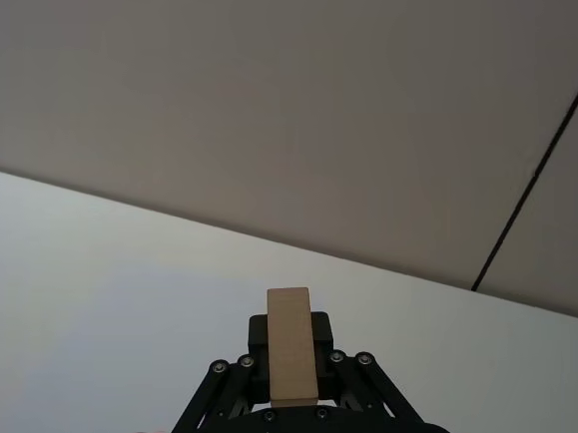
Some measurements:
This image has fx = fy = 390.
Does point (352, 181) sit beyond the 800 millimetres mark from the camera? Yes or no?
No.

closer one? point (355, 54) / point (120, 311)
Point (355, 54).

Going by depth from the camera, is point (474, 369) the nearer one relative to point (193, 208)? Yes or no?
Yes.

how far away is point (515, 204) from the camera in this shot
323 millimetres.

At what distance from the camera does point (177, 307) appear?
349 millimetres.

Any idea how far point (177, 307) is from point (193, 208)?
125 millimetres.

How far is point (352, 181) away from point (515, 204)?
133 millimetres.

